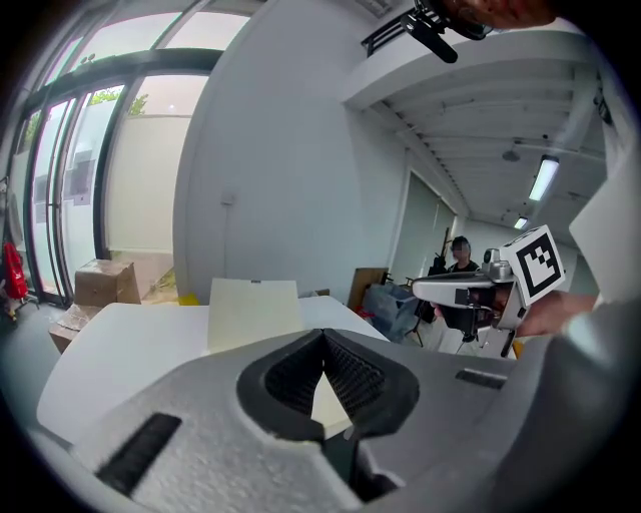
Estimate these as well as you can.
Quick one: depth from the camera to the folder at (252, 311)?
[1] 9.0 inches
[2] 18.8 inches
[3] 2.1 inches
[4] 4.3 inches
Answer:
2
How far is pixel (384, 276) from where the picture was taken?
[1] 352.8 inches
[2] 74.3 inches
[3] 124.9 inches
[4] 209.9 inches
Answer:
2
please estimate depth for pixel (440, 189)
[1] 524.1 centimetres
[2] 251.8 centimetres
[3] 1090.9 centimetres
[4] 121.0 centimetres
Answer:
2
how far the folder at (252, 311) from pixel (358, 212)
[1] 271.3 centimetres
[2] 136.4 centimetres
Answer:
2
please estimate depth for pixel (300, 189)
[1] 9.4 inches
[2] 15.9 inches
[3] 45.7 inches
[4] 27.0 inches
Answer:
3
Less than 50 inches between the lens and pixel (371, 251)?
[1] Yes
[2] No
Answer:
2
